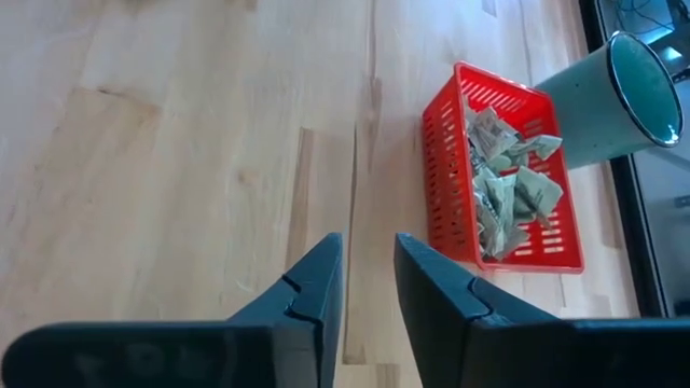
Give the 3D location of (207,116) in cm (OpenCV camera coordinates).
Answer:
(-8.6, -4.8, 22.1)

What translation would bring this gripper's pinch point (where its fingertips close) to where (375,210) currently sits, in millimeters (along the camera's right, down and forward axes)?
(14, -5, 151)

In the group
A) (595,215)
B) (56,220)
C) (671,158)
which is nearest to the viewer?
(56,220)

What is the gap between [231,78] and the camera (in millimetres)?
235

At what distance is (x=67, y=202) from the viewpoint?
0.177 meters

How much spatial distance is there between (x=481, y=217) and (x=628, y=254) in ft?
0.908

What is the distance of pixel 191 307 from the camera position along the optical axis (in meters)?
0.190

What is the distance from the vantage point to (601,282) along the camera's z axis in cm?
36.1

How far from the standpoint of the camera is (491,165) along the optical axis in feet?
0.883

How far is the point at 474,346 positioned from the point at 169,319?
0.172 meters

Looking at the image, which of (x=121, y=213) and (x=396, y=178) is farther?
(x=396, y=178)

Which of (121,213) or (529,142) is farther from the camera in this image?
(529,142)

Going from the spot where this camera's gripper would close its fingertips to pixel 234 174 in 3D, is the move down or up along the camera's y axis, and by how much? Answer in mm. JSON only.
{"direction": "up", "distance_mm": 30}

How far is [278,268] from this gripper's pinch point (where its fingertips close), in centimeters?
12.2

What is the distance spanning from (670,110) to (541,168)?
0.500ft

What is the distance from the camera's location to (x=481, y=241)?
246 millimetres

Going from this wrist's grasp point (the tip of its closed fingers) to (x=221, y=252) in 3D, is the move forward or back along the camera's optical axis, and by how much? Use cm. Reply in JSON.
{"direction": "forward", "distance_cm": 9.5}

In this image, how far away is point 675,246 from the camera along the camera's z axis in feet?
7.218

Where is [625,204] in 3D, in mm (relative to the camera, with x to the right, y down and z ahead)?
(335, 14, 411)

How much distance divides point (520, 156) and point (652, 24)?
12.055ft

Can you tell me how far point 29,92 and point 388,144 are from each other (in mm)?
224

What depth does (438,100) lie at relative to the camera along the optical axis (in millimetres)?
287

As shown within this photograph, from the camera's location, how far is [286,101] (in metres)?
0.250

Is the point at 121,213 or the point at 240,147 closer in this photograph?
the point at 121,213

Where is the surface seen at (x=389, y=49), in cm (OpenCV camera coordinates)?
(4.1, -12.7, 31.0)

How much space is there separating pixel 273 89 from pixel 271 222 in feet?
0.311

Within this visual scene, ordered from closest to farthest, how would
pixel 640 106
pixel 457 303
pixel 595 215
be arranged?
1. pixel 457 303
2. pixel 640 106
3. pixel 595 215
